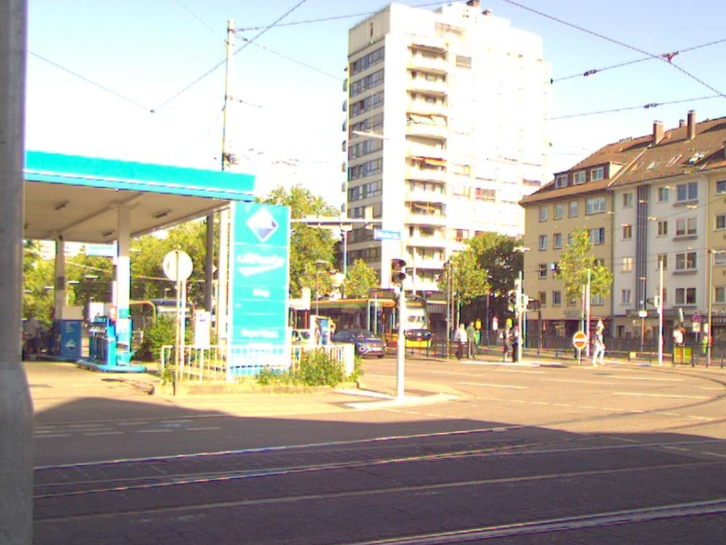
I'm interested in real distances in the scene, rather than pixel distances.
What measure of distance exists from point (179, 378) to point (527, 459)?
10.4m

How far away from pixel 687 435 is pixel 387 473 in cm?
511

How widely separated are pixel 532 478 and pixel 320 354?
12.0 meters

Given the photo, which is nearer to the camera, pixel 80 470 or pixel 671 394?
pixel 80 470

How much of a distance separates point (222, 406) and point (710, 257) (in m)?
63.7

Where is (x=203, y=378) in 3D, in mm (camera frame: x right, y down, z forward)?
(-3219, 2082, 18179)

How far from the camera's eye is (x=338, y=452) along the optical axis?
30.7 ft

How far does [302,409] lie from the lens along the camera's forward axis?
48.9ft

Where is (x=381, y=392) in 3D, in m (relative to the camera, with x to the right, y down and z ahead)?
(0.39, 2.40, 18.56)

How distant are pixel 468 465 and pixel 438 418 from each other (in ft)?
14.9

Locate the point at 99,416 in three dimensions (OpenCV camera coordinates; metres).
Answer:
(-4.12, 2.17, 14.11)

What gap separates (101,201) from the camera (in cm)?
2738

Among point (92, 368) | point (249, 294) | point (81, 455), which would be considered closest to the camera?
point (81, 455)

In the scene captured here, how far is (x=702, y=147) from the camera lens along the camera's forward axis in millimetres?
74487

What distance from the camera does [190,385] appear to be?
1808cm

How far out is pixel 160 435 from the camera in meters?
11.0

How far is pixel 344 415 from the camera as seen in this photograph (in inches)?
536

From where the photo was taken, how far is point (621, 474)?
8.22 metres

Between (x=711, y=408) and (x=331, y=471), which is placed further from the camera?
(x=711, y=408)

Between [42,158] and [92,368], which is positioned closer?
[42,158]

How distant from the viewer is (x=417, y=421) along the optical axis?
41.4 ft

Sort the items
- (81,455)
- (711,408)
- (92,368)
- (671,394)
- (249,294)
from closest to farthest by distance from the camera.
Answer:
1. (81,455)
2. (711,408)
3. (671,394)
4. (249,294)
5. (92,368)

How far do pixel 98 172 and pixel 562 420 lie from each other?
562 inches
